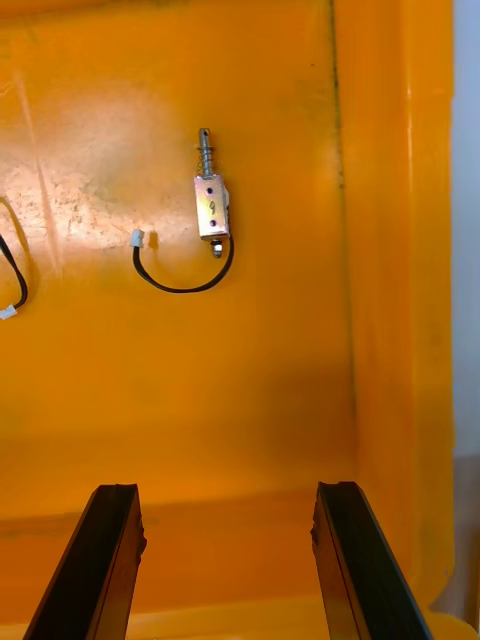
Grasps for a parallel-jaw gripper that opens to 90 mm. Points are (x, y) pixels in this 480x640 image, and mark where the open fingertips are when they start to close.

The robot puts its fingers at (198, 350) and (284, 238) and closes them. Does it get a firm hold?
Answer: No

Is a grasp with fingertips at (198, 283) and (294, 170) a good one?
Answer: No

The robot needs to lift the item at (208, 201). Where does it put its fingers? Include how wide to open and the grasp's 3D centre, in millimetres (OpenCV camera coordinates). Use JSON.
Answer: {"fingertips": [[175, 195], [250, 191]], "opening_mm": 38, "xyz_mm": [-9, -58, 196]}

